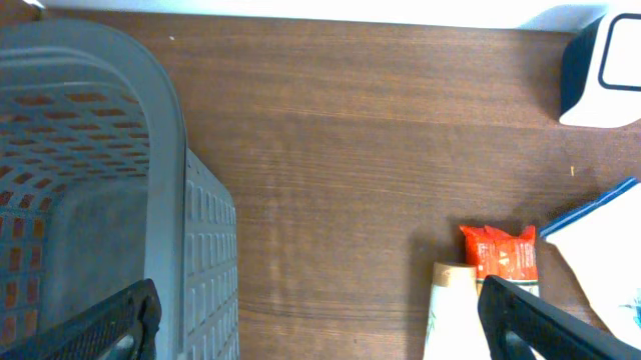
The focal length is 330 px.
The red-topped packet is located three hundred fifty-nine millimetres from the end effector's fingertips.
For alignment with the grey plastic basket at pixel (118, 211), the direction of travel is left.
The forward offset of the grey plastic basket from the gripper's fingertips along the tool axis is two hundred ninety-seven millimetres.
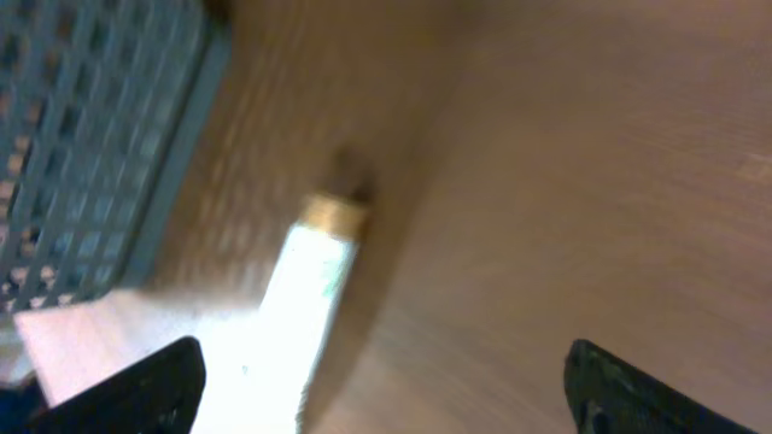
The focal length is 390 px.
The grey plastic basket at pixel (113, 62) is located four hundred five millimetres from the end effector's fingertips.
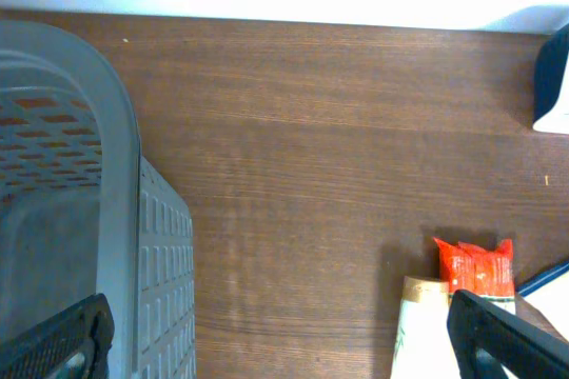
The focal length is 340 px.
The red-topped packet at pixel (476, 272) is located three hundred sixty-two millimetres from the end effector's fingertips.
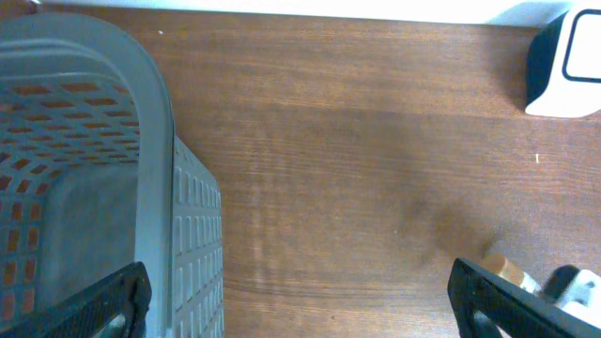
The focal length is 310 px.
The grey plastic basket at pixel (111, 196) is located four hundred thirty millimetres from the end effector's fingertips.
